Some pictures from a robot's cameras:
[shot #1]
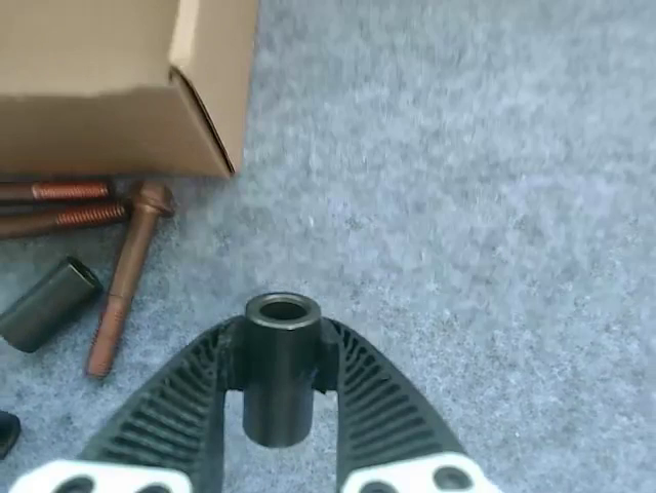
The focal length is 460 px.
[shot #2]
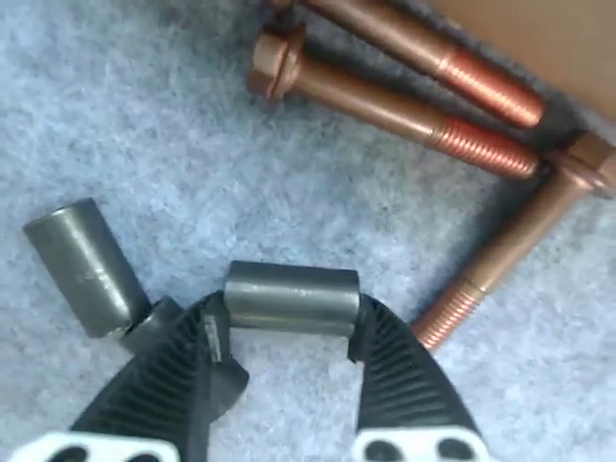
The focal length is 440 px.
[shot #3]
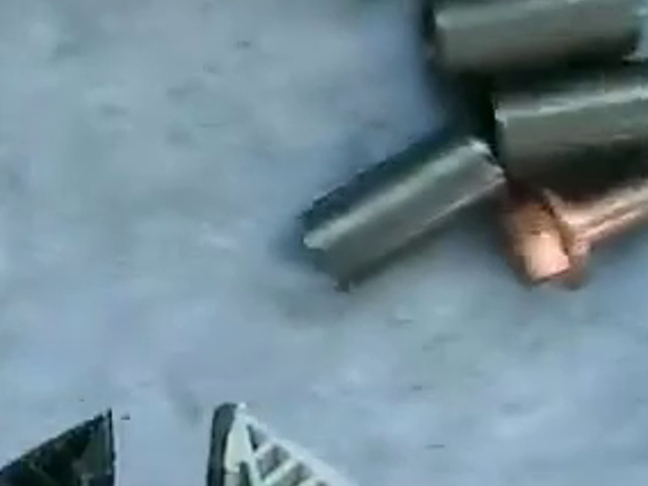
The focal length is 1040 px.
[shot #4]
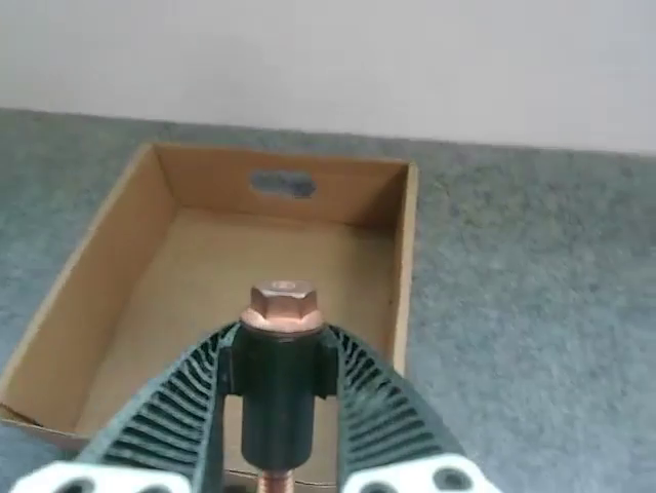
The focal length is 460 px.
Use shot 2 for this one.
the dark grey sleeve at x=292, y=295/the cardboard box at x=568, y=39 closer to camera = cardboard box
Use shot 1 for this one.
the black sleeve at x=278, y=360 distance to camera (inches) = 4.3
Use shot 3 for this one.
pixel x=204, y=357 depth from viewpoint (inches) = 7.5
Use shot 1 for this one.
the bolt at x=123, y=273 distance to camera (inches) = 6.8
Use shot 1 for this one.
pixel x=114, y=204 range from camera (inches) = 7.2
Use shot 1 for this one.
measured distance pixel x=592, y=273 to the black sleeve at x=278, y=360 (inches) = 5.0
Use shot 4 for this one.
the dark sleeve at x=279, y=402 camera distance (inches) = 4.4
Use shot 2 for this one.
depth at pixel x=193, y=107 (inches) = 4.2
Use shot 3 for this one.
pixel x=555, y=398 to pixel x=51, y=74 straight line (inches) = 4.4
